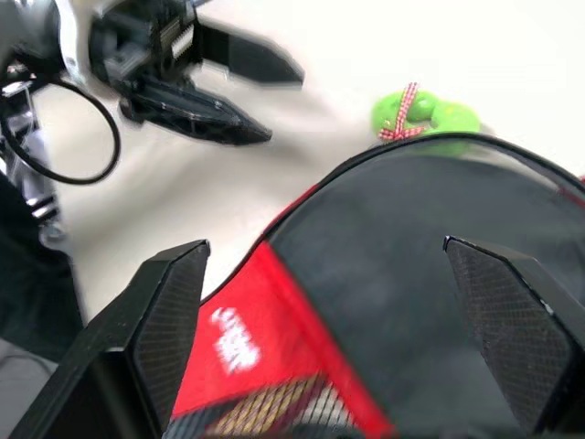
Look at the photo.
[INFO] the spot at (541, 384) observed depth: 6.5 cm
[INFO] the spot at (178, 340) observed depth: 7.9 cm
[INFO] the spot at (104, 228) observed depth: 30.7 cm
